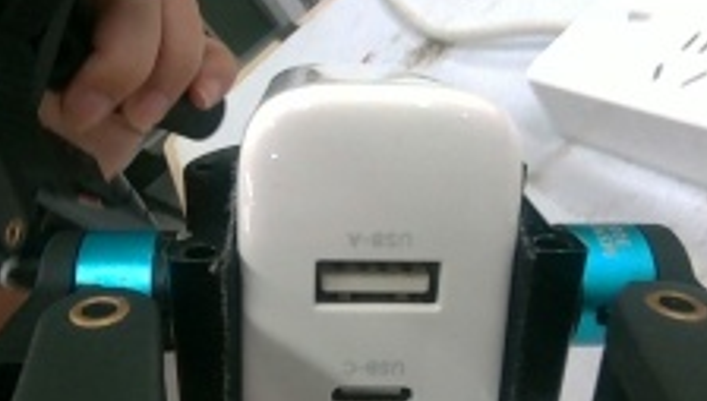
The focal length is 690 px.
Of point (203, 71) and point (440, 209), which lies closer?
point (440, 209)

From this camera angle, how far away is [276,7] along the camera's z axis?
2204mm

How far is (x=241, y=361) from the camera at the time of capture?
86 millimetres

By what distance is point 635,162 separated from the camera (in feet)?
0.82

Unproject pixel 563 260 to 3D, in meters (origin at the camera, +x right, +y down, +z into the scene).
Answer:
(0.025, 0.007, 0.085)

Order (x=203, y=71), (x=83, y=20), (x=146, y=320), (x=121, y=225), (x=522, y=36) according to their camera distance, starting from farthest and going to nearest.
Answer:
(x=522, y=36) → (x=203, y=71) → (x=83, y=20) → (x=121, y=225) → (x=146, y=320)

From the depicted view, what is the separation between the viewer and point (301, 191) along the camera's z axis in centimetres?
8.1

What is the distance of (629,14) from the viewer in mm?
261

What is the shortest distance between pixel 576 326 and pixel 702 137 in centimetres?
14.4

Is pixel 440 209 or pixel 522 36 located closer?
pixel 440 209

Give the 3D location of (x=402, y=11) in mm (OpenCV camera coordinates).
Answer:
(30, -121, 450)

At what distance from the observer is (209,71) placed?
222 mm

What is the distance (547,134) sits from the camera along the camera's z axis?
0.29m

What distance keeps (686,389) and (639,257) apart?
0.03 metres

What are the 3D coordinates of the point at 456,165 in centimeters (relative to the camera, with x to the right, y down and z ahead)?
(1.2, -0.4, 8.3)

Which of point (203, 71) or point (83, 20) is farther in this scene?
point (203, 71)

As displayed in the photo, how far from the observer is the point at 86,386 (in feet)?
0.20

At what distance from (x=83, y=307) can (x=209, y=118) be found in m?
0.18

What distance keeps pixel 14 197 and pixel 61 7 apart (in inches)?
2.21

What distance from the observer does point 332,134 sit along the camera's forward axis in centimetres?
8.1

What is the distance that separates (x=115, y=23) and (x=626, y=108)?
0.526 feet

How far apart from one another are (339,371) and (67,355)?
0.118ft

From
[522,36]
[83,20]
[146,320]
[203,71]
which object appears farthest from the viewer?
[522,36]
